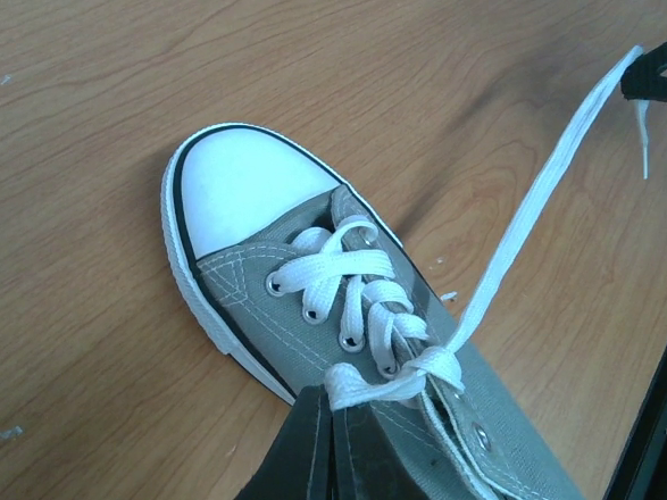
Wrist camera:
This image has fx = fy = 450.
(1) Given point (52, 250) and point (355, 414), return the one closer to the camera. Tell me briefly.
Solution: Pretty sure it's point (355, 414).
(2) farther from camera: point (28, 218) or point (211, 10)? Tell me briefly.
Solution: I think point (211, 10).
(3) Can you tell how far point (440, 163) is from the camera? Tell me briefly.
Solution: Estimated at 264 millimetres.
(4) What's the straight distance from point (355, 414) over to point (52, 250)? Tell me briefly.
Solution: 163 millimetres or so.
